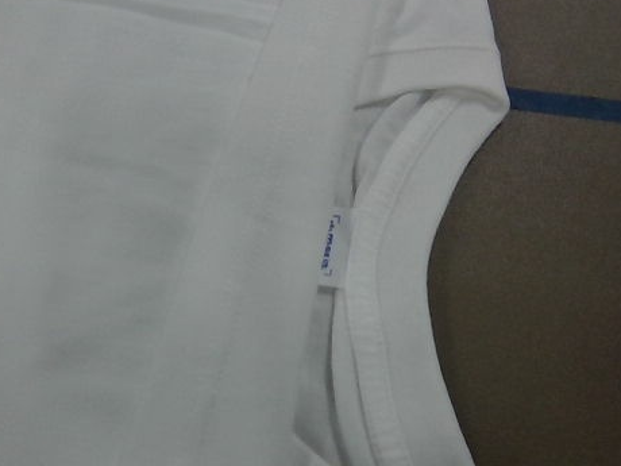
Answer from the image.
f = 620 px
From where this photo was taken, how far away is point (203, 434)?
Answer:
7.5 in
how far away is point (203, 43) from point (199, 161)
Answer:
2.1 in
depth check: point (620, 84) beyond point (354, 268)?
Answer:
yes
How far is point (199, 161) from where the picture was taken?
Answer:
9.0 in
How far is point (203, 43) from me, looking through this camera?
Answer:
9.9 in
